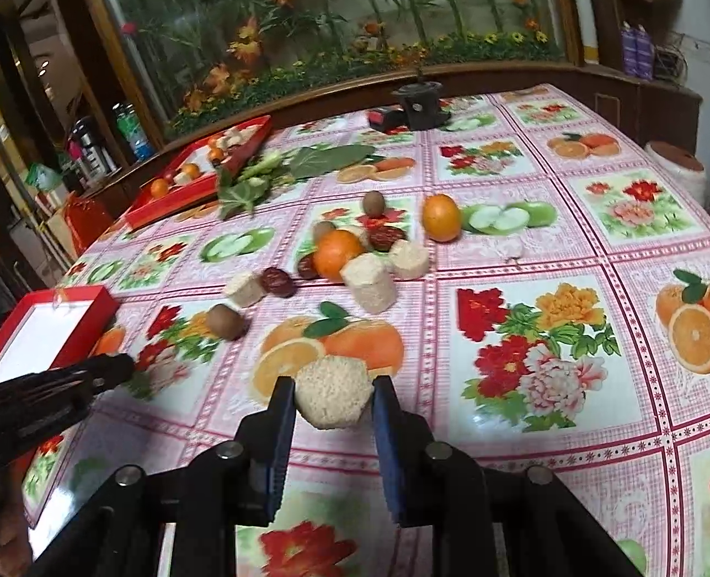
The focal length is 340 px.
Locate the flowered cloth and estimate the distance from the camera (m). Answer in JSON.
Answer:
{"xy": [555, 352], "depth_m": 0.150}

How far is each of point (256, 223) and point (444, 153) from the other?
221mm

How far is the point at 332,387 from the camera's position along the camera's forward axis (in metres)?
0.109

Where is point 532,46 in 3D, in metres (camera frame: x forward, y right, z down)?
(0.888, 0.671, -0.894)

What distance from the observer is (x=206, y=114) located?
3.955 feet

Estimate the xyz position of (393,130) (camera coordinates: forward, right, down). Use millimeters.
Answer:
(458, 59, -231)

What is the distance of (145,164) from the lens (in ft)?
4.113

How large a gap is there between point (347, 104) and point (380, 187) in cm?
95.7

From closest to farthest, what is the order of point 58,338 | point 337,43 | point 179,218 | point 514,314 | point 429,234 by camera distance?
point 514,314 < point 429,234 < point 58,338 < point 179,218 < point 337,43

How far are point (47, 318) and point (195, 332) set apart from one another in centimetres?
30.9

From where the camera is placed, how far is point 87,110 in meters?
1.302

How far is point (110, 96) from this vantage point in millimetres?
1126

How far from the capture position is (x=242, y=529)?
0.120 metres

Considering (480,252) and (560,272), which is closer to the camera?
(560,272)

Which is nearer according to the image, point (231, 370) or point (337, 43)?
point (231, 370)

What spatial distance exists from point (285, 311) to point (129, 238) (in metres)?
0.384

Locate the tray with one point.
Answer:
[4,335]

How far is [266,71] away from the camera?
111.4 centimetres

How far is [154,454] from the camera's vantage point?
0.516 ft
